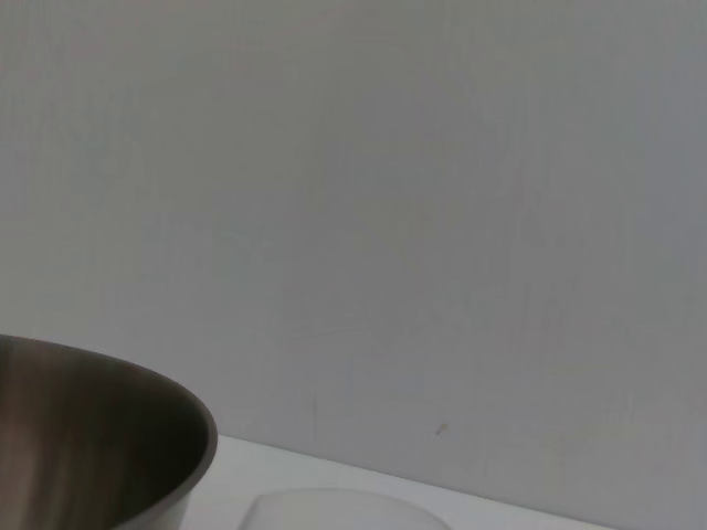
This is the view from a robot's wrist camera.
* **Euclidean distance the spot at pixel (678, 287) to the spot at pixel (24, 373) (millimeters):** 336
* **the spot at pixel (559, 393) to the spot at pixel (45, 188) straight line (millimeters):** 371
* **the spot at pixel (444, 347) camera depth (millimeters):** 420
* **proximity winner the spot at pixel (678, 287) vs the spot at pixel (166, 298):** spot at pixel (678, 287)
